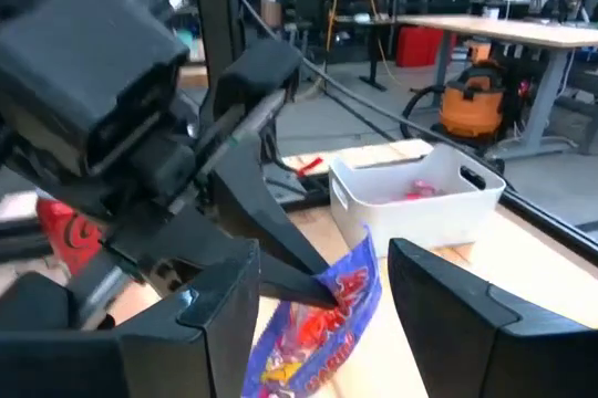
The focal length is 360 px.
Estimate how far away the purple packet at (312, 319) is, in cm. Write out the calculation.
True size ≈ 3.5 cm
Edges: (283, 302), (355, 344)
Size in pixels = √((355 - 283)² + (344 - 302)²) = 83 px
Distance from the camera = focal length × true size / size in pixels = 360 × 3.5 / 83 = 15.2 cm
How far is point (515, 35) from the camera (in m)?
2.281
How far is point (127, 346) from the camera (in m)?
0.036
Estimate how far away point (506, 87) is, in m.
2.738
